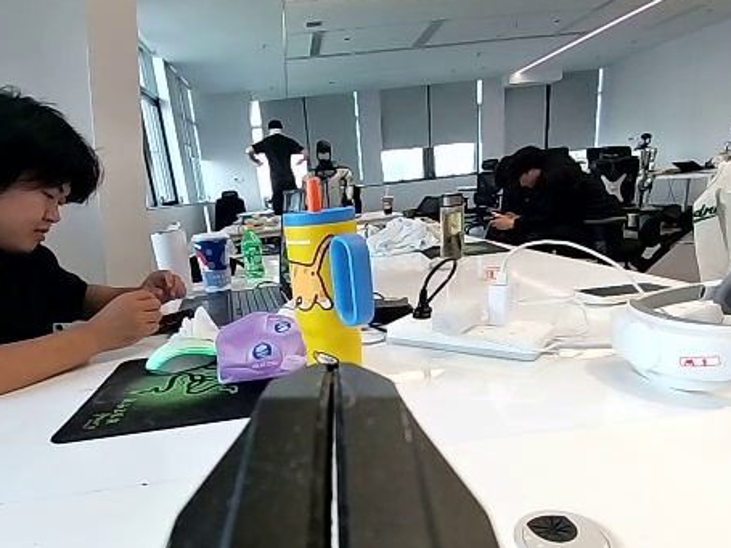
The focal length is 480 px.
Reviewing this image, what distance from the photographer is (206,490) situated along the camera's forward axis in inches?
2.34

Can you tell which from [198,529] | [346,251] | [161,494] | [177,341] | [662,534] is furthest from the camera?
[177,341]

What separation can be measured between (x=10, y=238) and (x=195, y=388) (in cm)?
44.8

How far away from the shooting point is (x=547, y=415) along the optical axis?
47.1 cm

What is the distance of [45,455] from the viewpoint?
1.488 feet

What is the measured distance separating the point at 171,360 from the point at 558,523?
1.836 ft

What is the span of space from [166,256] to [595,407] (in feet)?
3.462

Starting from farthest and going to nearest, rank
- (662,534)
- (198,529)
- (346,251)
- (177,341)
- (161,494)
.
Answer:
1. (177,341)
2. (346,251)
3. (161,494)
4. (662,534)
5. (198,529)

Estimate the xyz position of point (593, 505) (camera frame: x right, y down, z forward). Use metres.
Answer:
(0.159, 0.161, 0.333)

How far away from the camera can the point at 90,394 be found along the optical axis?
614 millimetres

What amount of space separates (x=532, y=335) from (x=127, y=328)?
2.146 feet

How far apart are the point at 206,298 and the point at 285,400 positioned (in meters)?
1.189

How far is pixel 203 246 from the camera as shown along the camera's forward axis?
3.946ft

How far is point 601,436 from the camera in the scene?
0.429 m

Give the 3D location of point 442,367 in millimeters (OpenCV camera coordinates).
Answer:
(100, 121, 626)

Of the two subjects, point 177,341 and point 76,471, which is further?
point 177,341

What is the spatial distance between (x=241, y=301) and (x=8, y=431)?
2.040 feet

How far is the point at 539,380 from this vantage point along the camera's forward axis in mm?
561

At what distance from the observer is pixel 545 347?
645 millimetres

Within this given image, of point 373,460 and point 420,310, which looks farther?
point 420,310

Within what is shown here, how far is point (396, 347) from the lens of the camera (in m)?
0.719

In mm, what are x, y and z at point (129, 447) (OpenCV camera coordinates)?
(-241, 176, 460)

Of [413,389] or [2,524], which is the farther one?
[413,389]
